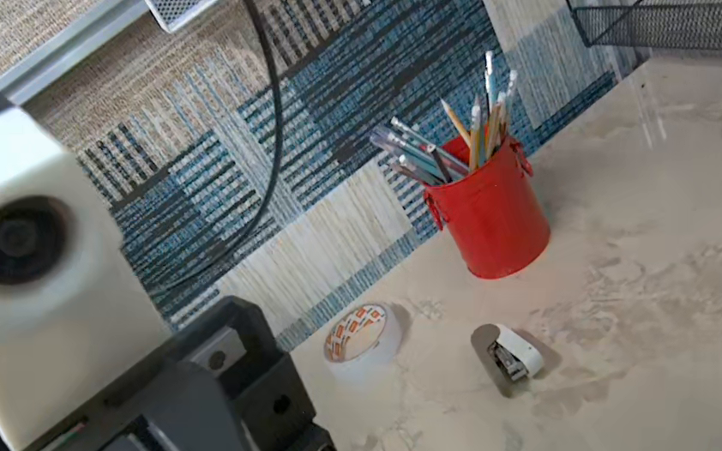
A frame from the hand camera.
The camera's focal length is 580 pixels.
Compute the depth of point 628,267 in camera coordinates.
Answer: In camera coordinates, point 628,267 has a depth of 50.9cm.
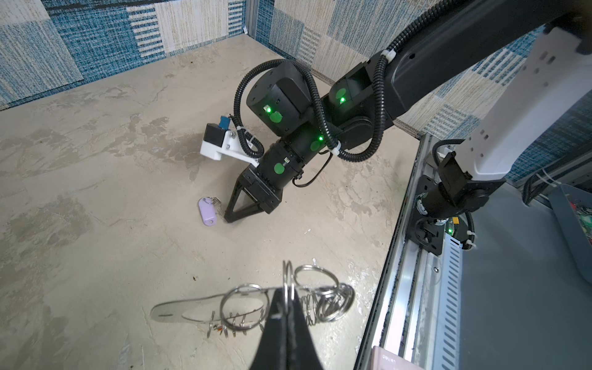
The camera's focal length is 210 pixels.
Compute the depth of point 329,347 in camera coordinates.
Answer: In camera coordinates, point 329,347 has a depth of 28.7cm.
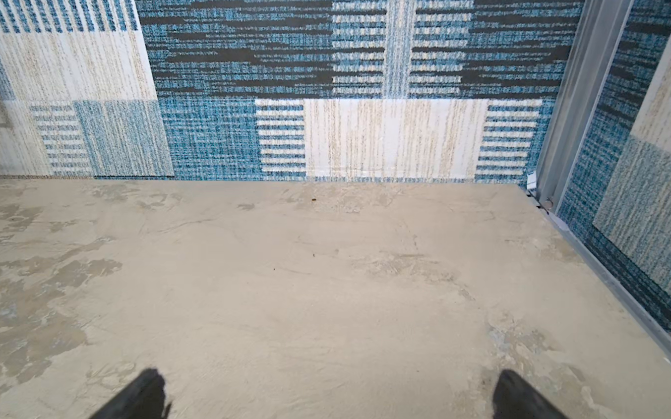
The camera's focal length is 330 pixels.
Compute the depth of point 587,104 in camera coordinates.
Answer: In camera coordinates, point 587,104 has a depth of 39.6cm.
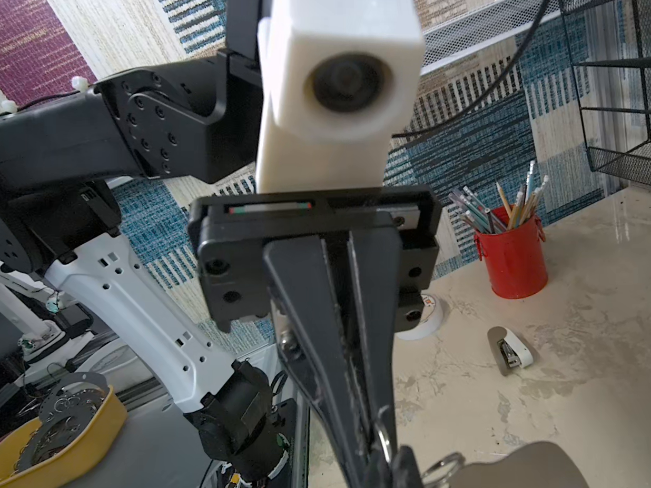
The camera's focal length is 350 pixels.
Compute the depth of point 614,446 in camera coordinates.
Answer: In camera coordinates, point 614,446 has a depth of 28.8cm.
